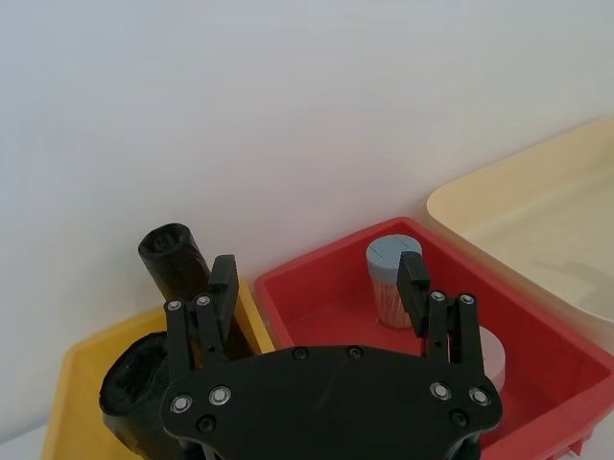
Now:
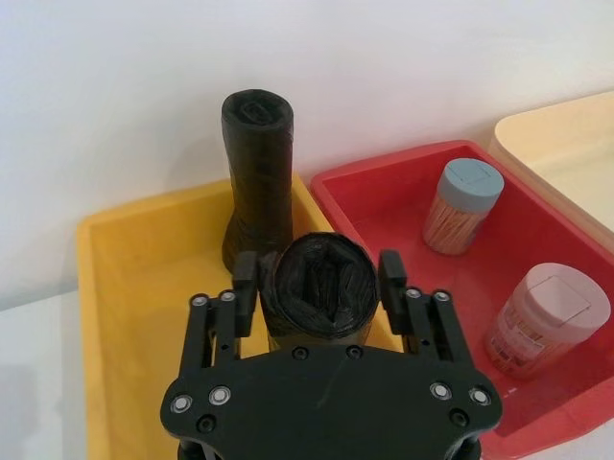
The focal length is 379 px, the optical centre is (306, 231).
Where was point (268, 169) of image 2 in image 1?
[180, 284]
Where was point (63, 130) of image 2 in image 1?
[41, 282]
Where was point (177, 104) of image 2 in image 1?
[123, 246]
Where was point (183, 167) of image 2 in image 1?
[143, 292]
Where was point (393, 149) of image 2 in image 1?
[334, 240]
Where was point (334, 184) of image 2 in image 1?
[277, 282]
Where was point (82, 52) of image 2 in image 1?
[43, 226]
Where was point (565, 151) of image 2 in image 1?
[527, 203]
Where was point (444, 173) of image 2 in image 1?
[365, 254]
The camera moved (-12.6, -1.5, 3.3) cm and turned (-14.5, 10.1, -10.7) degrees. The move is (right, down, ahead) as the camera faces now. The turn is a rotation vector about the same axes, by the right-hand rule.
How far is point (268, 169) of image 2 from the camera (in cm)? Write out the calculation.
In image 1: (180, 284)
Lens distortion: small
With the camera's turn undone = (180, 284) rotated by (14.5, -10.1, 10.7) degrees = (100, 155)
Parallax in x = 100 - 268 = -168 px
Pixels from centre = 100 - 306 = -206 px
Depth = (focal length * move right - pixels from centre * move ahead) / parallax = (379 * (-12.6) - (-206) * 3.3) / (-168) = (-4775.4 - (-679.8)) / (-168) = -4095.6 / (-168) = 24.4 cm
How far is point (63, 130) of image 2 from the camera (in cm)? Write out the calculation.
In image 1: (41, 282)
Lens distortion: small
With the camera's turn undone = (41, 282) rotated by (14.5, -10.1, 10.7) degrees = (-76, 120)
Parallax in x = -76 - 63 = -139 px
Pixels from centre = -76 - 306 = -382 px
Depth = (focal length * move right - pixels from centre * move ahead) / parallax = (379 * (-12.6) - (-382) * 3.3) / (-139) = (-4775.4 - (-1260.6)) / (-139) = -3514.8 / (-139) = 25.3 cm
